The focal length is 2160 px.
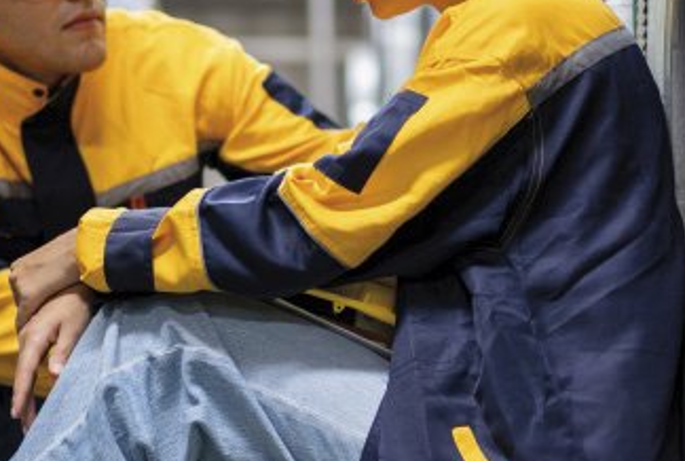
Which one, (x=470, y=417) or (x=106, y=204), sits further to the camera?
(x=106, y=204)

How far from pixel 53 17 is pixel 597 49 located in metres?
1.12

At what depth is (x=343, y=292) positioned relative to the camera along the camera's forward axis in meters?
2.46

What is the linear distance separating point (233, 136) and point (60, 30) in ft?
1.01

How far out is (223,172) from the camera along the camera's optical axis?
3355 millimetres

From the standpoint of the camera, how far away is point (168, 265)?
93.6 inches

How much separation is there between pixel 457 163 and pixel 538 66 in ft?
0.46

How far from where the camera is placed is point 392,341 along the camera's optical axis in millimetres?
2461

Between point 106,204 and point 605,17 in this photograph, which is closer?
point 605,17

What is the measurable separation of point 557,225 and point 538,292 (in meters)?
0.08

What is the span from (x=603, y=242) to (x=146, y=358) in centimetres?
51

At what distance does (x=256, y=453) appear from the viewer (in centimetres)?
237

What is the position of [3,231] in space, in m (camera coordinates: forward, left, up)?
(3.18, 0.50, 0.00)

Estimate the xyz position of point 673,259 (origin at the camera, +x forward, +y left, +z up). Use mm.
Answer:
(2394, -363, -31)

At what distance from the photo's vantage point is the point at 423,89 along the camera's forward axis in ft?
7.54

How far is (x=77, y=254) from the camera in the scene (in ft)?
8.06

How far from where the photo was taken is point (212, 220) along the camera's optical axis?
2356 mm

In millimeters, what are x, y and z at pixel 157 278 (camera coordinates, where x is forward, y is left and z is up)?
(2382, 204, -53)

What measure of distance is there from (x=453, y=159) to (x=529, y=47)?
145 millimetres

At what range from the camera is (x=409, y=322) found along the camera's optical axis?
2.33m
